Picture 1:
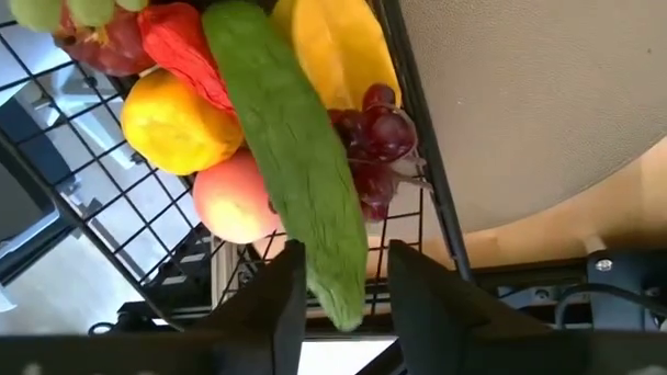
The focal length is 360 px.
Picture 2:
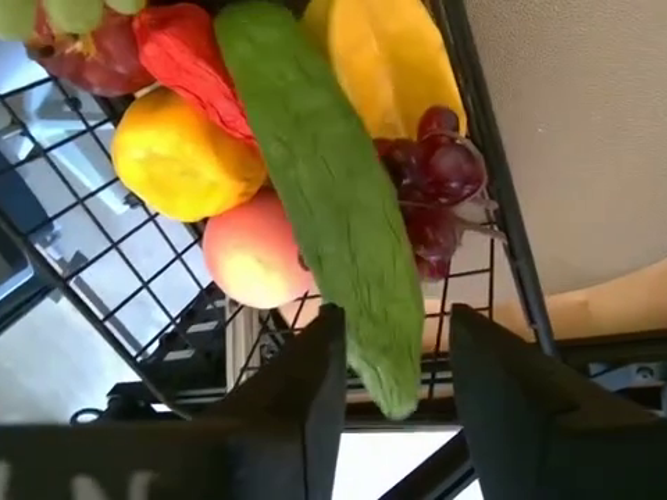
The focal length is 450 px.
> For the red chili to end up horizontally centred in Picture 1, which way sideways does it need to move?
right
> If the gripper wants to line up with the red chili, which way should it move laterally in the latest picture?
left
